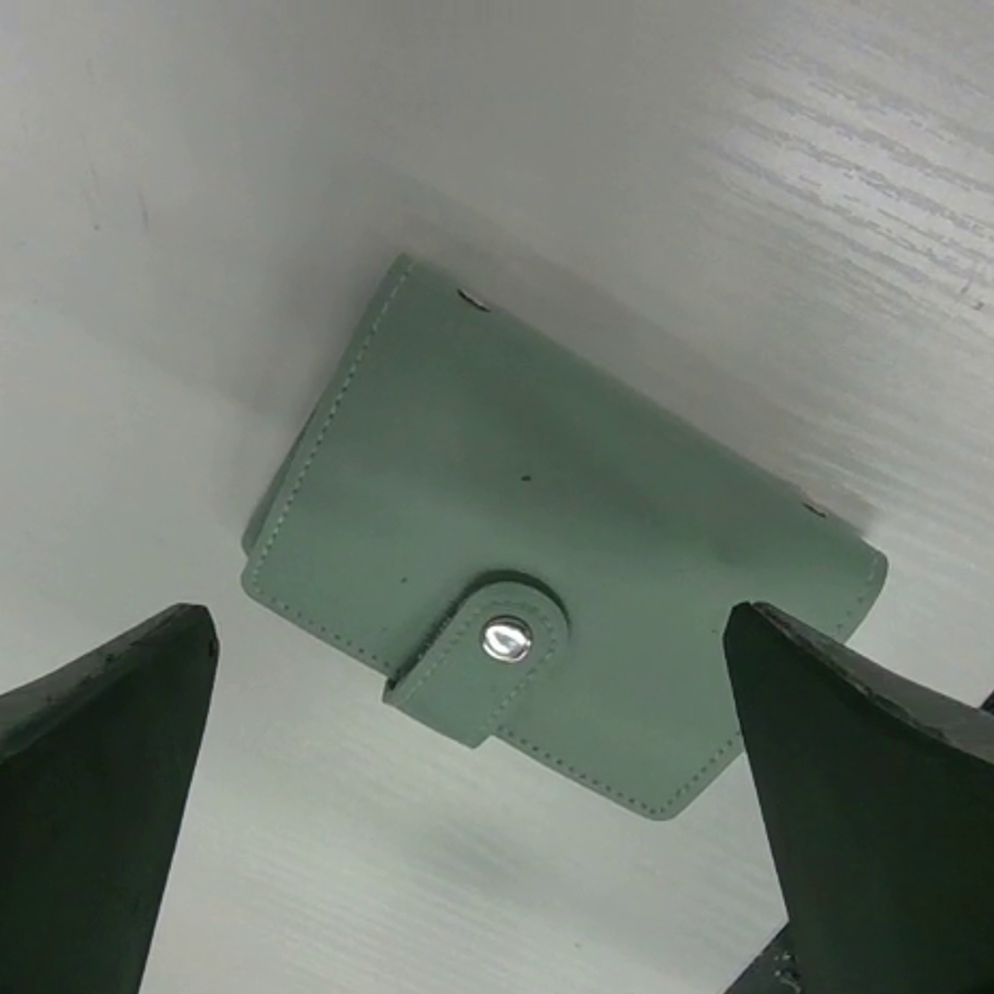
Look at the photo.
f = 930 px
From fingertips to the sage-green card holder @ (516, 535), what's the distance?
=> 35 millimeters
